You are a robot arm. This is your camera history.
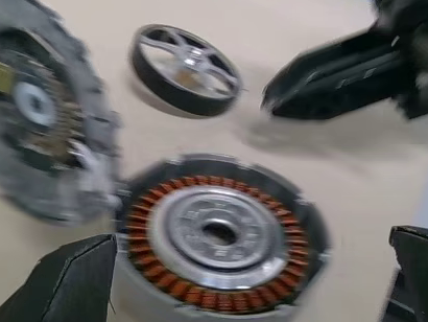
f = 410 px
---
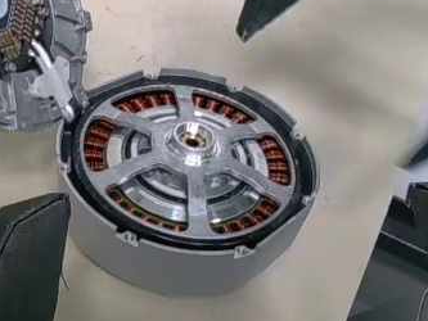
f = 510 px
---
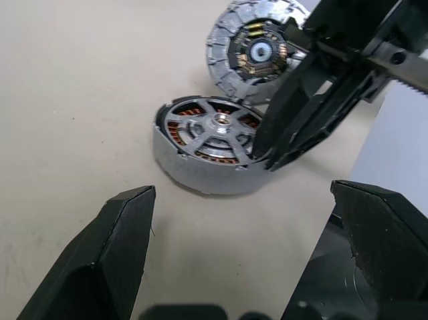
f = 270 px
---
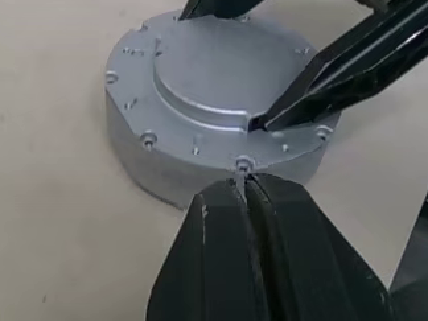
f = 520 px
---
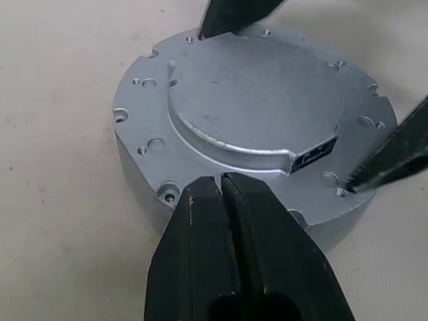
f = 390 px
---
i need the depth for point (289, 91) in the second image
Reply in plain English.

Approximately 24.0 centimeters.

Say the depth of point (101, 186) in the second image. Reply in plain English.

It's 14.6 centimeters away.

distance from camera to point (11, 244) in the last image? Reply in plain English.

Its depth is about 12.0 centimeters.

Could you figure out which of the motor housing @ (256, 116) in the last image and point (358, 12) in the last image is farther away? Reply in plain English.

point (358, 12) in the last image

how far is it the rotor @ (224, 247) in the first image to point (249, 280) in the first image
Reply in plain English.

They're about 1.7 centimeters apart.

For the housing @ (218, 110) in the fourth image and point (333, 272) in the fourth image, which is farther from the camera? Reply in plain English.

That would be the housing @ (218, 110) in the fourth image.

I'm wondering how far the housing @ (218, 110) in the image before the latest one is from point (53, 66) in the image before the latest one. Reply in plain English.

The distance is about 9.2 centimeters.

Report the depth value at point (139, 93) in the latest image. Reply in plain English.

That's 12.8 centimeters.

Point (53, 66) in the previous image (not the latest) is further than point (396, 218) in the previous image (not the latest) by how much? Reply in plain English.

Estimated 3.6 centimeters.

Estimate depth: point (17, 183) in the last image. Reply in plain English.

The depth is 13.3 centimeters.

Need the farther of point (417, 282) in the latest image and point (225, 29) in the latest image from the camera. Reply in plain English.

I'd go with point (225, 29) in the latest image.

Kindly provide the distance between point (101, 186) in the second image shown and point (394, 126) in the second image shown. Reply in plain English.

Best guess: 15.1 centimeters.

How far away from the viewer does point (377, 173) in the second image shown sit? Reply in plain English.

It's 21.6 centimeters away.

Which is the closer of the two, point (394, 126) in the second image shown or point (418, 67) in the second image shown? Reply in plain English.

Point (394, 126) in the second image shown is in front.

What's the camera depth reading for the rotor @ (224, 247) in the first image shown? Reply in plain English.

Its depth is about 15.2 centimeters.

